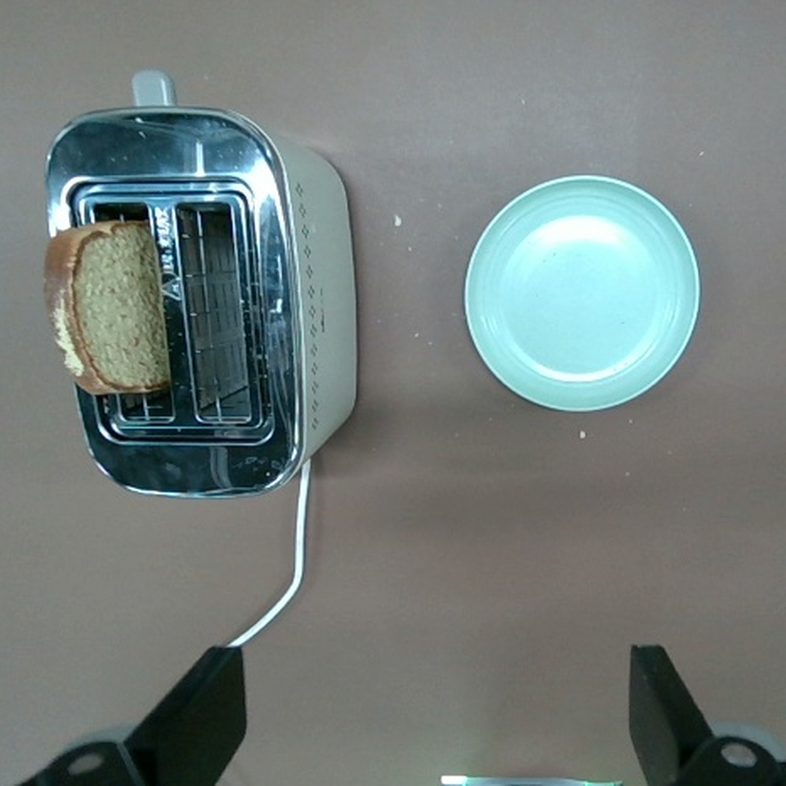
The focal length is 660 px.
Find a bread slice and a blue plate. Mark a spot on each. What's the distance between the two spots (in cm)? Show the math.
Bread slice: at (102, 279), depth ≈ 38.4 cm
Blue plate: at (582, 290), depth ≈ 57.3 cm
Offset across the image ≈ 31.4 cm
Depth offset = 57.3 - 38.4 = 18.9 cm
Distance = √(offset across the image² + depth offset²) = √(31.4² + 18.9²) = 36.6 cm
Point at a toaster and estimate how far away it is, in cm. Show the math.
Location: (245, 209)
Edges: (184, 107), (233, 495)
Size in pixels = √((233 - 184)² + (495 - 107)²) = 391 px
Actual size ≈ 24.4 cm
Distance = focal length · actual size / size in pixels = 660 · 24.4 / 391 = 41.2 cm
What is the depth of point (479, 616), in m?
0.660
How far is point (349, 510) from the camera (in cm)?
63.7
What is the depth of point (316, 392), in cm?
45.9
